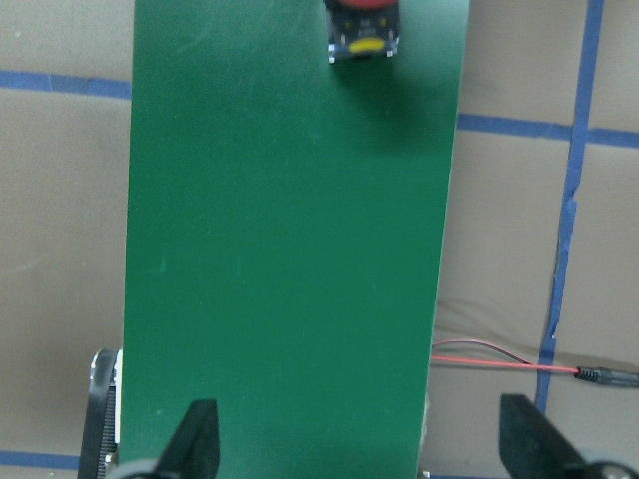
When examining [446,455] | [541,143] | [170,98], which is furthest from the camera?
[446,455]

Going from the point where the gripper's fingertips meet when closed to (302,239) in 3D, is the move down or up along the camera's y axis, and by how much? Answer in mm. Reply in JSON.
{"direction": "up", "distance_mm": 57}

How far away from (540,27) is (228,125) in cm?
20.4

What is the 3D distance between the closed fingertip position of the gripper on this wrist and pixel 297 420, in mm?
81

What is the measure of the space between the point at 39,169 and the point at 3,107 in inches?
1.63

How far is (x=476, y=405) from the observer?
0.309 m

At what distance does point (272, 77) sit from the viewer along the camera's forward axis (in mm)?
210

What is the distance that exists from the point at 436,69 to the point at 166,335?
0.177 metres

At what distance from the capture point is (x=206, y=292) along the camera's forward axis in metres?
0.220

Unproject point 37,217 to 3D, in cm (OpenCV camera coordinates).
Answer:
(-17.4, -1.4, 28.4)

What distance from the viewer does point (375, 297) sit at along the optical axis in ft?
0.734

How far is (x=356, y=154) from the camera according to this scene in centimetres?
21.5

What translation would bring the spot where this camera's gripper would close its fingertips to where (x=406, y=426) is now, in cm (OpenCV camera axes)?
(3.1, 3.6, 7.2)

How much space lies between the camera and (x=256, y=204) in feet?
0.710

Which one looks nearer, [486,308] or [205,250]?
[205,250]

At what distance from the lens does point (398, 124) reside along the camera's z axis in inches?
8.43

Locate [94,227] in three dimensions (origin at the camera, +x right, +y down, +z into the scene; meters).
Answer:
(-0.140, -0.008, 0.286)

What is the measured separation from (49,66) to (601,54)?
1.096 feet

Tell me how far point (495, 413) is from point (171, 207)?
24.7 centimetres

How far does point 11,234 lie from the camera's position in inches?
11.22

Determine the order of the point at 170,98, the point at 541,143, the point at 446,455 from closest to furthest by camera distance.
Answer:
the point at 170,98 → the point at 541,143 → the point at 446,455

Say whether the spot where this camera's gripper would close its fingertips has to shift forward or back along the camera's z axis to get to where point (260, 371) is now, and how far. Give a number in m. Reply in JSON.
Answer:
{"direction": "forward", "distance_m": 0.066}

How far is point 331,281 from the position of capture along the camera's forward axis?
0.728 feet

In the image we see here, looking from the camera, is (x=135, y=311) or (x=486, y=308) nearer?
(x=135, y=311)

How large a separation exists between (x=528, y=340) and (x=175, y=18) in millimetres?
278

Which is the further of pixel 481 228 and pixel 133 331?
pixel 481 228

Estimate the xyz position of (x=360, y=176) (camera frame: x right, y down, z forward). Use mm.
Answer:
(18, -30, 217)
